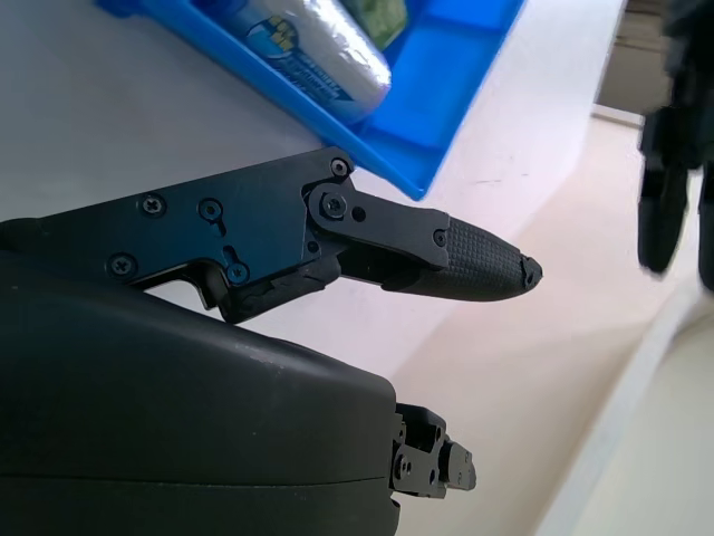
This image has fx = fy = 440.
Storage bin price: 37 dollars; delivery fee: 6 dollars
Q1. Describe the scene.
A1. A black mechanical hand with jointed fingers reaches in from the left over a pale surface. Near the top is a blue container holding a shiny wrapped item and something green. Another dark, blurry object is at the right edge.

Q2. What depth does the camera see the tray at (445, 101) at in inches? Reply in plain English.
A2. The depth is 12.6 inches.

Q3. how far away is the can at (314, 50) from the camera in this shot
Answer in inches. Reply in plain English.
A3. Roughly 8.6 inches.

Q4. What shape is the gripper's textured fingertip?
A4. It is elongated and tapers toward a blunt tip.

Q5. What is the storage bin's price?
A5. The storage bin's price is 37 dollars.

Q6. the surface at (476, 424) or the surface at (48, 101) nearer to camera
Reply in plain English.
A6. The surface at (48, 101) is nearer the lens.

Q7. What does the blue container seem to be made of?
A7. It seems to be made of plastic.

